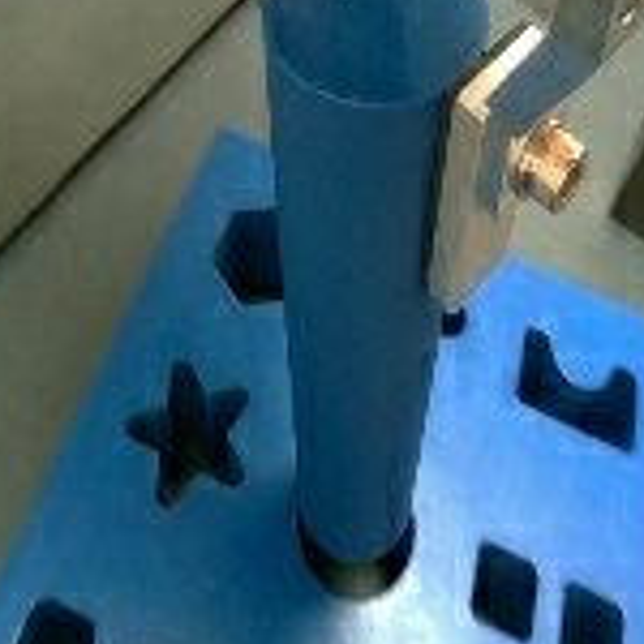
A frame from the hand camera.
> Give me the direct distance from the spot at pixel 143,66 to the spot at pixel 195,105. Report lengths in m.
I'd say 0.033 metres.
> Report the depth value at the spot at pixel 152,186. Report lengths in m.
It's roughly 0.367 metres from the lens.
> Estimate how far from the lens the spot at pixel 195,105 is. Report lengths in m.
Depth: 0.397 metres.
> How much distance separates the camera from the spot at pixel 212,216? Report lengths in m.
Its depth is about 0.299 metres.
> Which has the lower depth value, the spot at pixel 345,478 or the spot at pixel 15,491?
The closer one is the spot at pixel 345,478.
> Which lies at a shorter distance from the camera: the spot at pixel 186,551 or the spot at pixel 143,66?
Going with the spot at pixel 186,551.
> Say how far the spot at pixel 15,491 is from the spot at pixel 345,478. Report lengths in m.
The distance is about 0.170 metres.
